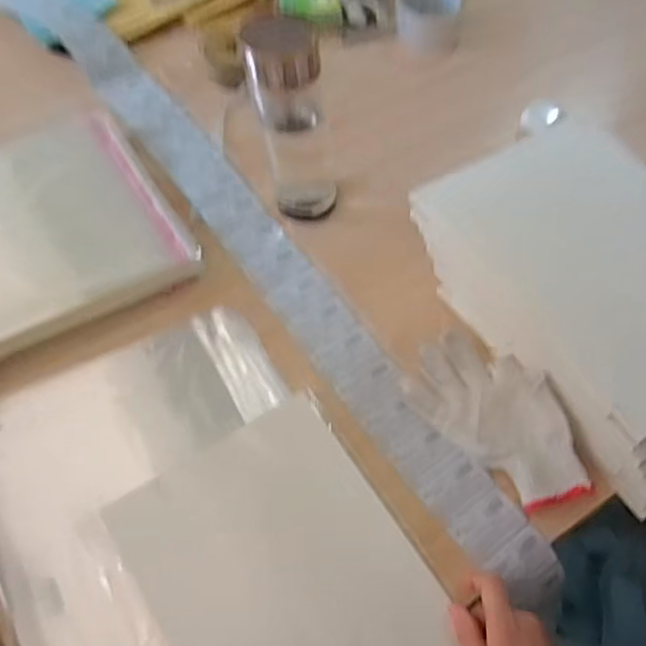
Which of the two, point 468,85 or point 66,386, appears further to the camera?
point 468,85

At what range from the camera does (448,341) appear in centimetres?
54.9

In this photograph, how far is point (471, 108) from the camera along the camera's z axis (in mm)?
800

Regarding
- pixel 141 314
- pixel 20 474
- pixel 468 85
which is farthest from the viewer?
pixel 468 85

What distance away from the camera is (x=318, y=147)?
628mm

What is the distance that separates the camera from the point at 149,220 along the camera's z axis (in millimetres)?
666

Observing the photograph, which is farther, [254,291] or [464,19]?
[464,19]

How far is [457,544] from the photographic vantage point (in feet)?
1.52

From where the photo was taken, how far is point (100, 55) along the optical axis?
32.31 inches

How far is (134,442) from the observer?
0.55 m

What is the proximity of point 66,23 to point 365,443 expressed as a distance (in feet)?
2.17

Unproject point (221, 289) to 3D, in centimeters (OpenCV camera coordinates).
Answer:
(-9.0, -2.8, 62.1)

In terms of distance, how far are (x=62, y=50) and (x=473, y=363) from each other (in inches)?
24.66

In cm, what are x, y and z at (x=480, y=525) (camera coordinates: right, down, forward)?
(13.2, 16.9, 47.2)

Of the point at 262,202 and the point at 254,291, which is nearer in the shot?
the point at 254,291

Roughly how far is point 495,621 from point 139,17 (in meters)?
0.82

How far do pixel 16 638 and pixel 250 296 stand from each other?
33.2 centimetres

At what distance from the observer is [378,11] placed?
848mm

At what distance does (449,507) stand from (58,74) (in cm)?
67.7

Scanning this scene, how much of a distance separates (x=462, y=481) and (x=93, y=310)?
14.87 inches

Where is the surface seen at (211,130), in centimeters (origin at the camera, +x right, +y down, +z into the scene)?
(-11.5, -21.4, 75.8)

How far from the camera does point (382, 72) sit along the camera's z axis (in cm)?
82.9

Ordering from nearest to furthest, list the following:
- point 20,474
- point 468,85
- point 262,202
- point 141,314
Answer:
1. point 20,474
2. point 141,314
3. point 262,202
4. point 468,85
